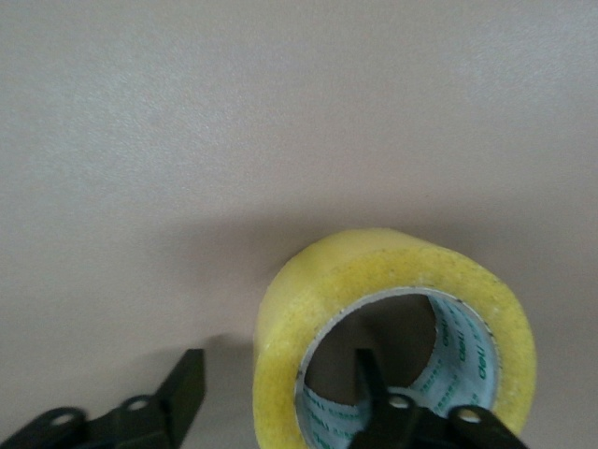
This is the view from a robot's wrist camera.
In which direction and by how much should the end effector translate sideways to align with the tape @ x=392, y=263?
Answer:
Right by 42 millimetres
